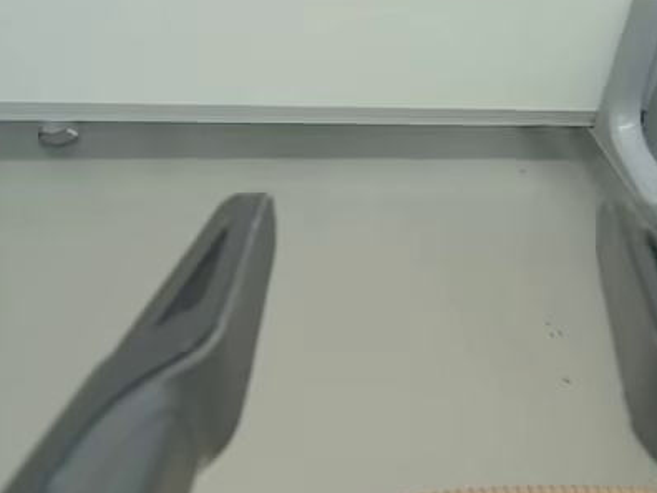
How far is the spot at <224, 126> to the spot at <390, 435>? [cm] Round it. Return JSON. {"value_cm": 42}
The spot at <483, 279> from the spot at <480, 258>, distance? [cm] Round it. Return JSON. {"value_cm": 3}
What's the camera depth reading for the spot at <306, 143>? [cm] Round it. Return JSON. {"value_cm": 90}
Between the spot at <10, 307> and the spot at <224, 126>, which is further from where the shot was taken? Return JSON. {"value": "spot at <224, 126>"}
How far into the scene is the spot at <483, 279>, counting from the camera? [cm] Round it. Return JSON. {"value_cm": 77}
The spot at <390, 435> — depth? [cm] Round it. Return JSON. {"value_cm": 64}
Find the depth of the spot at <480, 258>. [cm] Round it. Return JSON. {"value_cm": 79}
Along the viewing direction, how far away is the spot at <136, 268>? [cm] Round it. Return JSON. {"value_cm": 75}
